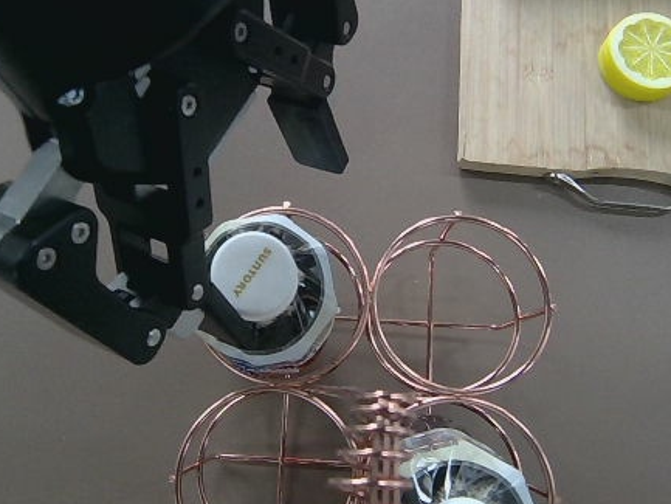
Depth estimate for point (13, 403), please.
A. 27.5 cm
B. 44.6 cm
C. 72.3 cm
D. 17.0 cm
B
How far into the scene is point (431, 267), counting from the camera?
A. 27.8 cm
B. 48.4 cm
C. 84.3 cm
B
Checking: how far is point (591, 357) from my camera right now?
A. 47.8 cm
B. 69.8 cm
A
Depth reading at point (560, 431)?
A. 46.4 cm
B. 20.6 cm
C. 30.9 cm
A
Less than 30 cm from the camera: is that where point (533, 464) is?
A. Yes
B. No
B
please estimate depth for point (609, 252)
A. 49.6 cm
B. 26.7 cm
A
